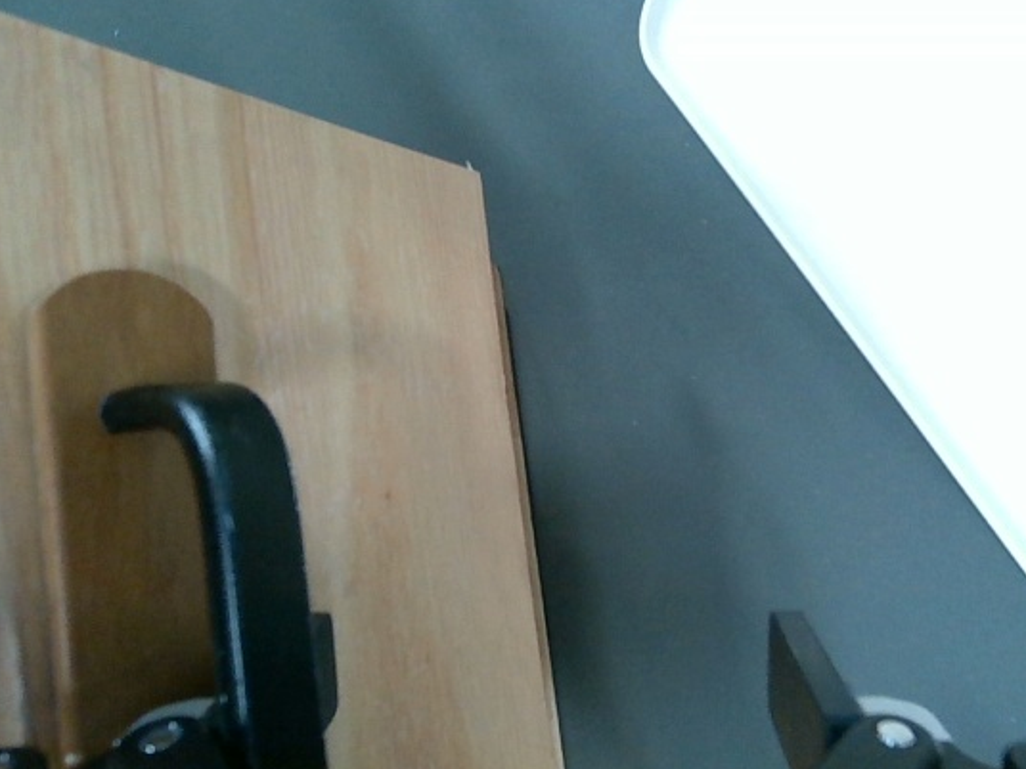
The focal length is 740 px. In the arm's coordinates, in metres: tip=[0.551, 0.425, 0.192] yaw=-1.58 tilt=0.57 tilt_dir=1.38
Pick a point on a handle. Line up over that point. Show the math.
Handle: pixel (257, 563)
Spot straight below the gripper: (818, 475)
Gap right in the image ~ -0.010 m
Gap up in the image ~ 0.027 m, ignoring height (the point only appears below the landing spot because of the viewpoint)
Image right, in the arm's axes = (cos(yaw), sin(yaw)) = (cos(-1.58), sin(-1.58)) = (-0.009, -1.000)
Image up, in the arm's axes = (-sin(yaw), cos(yaw)) = (1.000, -0.009)
Move = gap right * image right + gap up * image up = -0.010 * (-0.009, -1.000) + 0.027 * (1.000, -0.009) = (0.027, 0.010) m
New position = tip + move = (0.551, 0.425) + (0.027, 0.010) = (0.578, 0.435) m
Distance to move = sqrt(0.027**2 + 0.010**2) = 0.029 m
Lined up before the move (within 0.02 m)? 0.029 >= 0.02, so no
